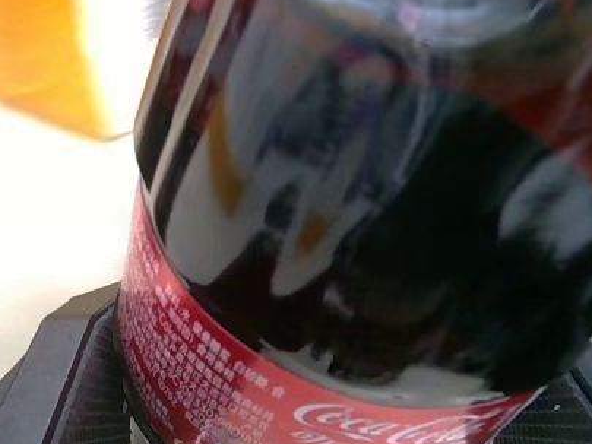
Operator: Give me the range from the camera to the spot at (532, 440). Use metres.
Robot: 0.074
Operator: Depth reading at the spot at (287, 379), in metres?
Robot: 0.055
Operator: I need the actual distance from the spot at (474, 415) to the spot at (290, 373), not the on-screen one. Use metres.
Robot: 0.020
